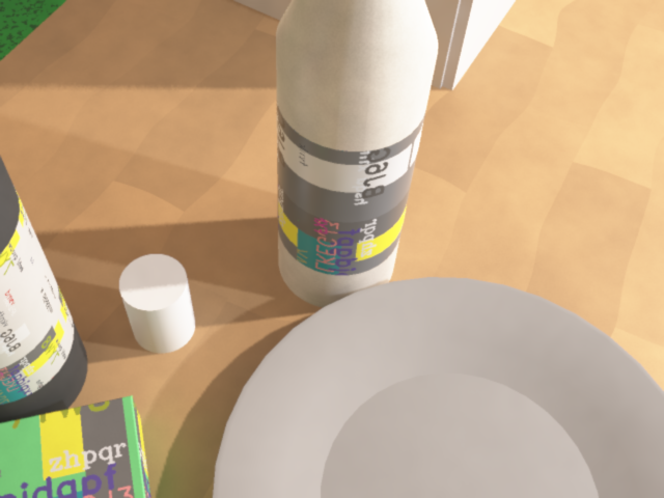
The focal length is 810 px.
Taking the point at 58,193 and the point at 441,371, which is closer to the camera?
the point at 441,371

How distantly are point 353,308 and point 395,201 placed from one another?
3.23 inches

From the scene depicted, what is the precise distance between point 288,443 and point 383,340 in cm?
8.5

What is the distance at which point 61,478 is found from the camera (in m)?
0.409

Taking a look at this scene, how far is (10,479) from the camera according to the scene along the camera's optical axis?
407 millimetres

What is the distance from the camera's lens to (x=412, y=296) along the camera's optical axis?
49.4cm

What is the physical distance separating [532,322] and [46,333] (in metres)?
0.279

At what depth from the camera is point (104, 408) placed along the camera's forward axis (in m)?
0.431

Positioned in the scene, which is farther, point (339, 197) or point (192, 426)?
point (192, 426)

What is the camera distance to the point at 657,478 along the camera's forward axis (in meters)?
0.442

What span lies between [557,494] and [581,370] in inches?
2.94

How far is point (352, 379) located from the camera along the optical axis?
0.473 metres

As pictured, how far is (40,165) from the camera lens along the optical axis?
563 millimetres

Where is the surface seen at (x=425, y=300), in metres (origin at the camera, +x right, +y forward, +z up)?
(0.058, 0.494, -0.031)

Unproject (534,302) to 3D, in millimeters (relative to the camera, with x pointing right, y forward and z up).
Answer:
(124, 493, -33)

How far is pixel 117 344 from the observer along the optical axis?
0.488 metres

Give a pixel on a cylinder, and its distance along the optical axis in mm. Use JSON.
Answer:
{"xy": [158, 302], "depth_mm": 447}
